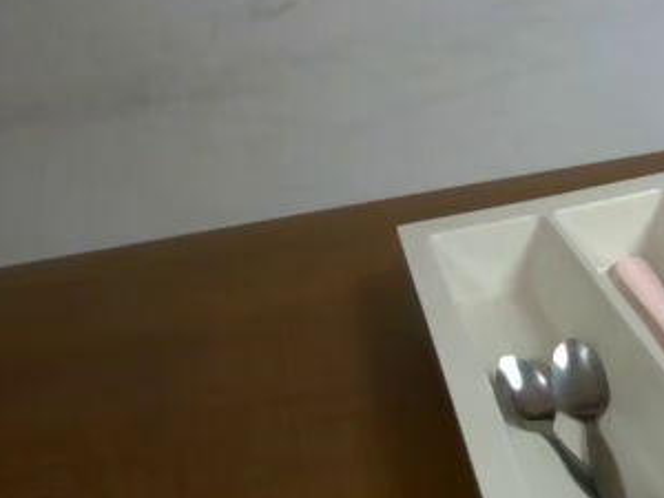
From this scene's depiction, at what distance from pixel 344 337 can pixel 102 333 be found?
0.179 meters

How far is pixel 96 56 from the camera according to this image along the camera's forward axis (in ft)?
1.910

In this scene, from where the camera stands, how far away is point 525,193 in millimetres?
584

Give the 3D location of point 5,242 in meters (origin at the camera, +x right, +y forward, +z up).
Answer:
(-0.273, 0.645, 0.005)

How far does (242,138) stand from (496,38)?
222 mm

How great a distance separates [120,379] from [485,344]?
0.227 m

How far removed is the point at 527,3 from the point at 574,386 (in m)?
0.348

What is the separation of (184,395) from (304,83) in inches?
10.91

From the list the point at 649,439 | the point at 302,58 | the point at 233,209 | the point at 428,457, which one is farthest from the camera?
the point at 233,209

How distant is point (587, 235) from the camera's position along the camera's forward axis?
43.9 cm

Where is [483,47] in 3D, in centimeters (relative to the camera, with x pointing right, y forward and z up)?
(12.3, 57.6, 16.2)

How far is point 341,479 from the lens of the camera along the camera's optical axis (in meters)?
0.341

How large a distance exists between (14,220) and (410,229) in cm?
36.3

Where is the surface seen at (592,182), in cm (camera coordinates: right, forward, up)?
(21.7, 58.0, 5.6)

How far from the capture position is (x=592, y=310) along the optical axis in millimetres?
360

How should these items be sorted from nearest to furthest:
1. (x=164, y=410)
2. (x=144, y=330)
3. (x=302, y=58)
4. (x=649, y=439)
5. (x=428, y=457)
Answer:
(x=649, y=439) < (x=428, y=457) < (x=164, y=410) < (x=144, y=330) < (x=302, y=58)

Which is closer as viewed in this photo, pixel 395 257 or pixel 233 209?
pixel 395 257

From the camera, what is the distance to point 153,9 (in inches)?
22.35

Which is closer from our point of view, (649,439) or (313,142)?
(649,439)

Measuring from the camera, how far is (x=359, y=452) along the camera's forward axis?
13.93 inches

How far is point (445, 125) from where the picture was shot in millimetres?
602

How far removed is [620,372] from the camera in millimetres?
324

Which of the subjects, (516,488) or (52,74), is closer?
(516,488)
